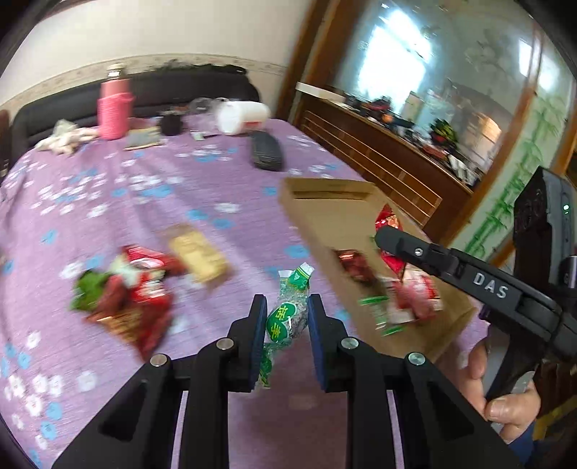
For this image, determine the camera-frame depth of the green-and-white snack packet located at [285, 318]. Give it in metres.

0.109 metres

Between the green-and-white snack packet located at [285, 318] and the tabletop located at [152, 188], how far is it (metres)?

0.281 metres

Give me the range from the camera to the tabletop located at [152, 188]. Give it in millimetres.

273 millimetres

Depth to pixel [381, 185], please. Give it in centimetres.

96.9 centimetres

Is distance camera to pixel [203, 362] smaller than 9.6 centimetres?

yes

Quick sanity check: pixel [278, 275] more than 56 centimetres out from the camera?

no

